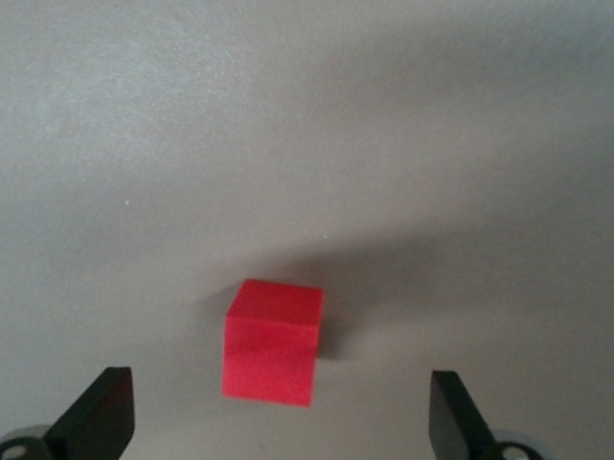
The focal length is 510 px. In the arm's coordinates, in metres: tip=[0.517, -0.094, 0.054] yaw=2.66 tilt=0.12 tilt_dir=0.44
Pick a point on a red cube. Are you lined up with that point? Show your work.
Red cube: at (274, 319)
Going straight down, the gripper lands at: (293, 357)
Offset right in the image ≈ -0.007 m
Offset up in the image ≈ 0.014 m
Image right, in the arm's axes = (cos(yaw), sin(yaw)) = (cos(2.66), sin(2.66)) = (-0.886, 0.463)
Image up, in the arm's axes = (-sin(yaw), cos(yaw)) = (-0.463, -0.886)
Move = offset right × image right + offset up × image up = -0.007 × (-0.886, 0.463) + 0.014 × (-0.463, -0.886) = (0.000, -0.016) m
Goal = tip + move = (0.517, -0.094) + (0.000, -0.016) = (0.517, -0.110) m
Length of the move = √(0.000² + (-0.016)²) = 0.016 m
Lined up (within 0.02 m)? 0.016 < 0.02, so yes
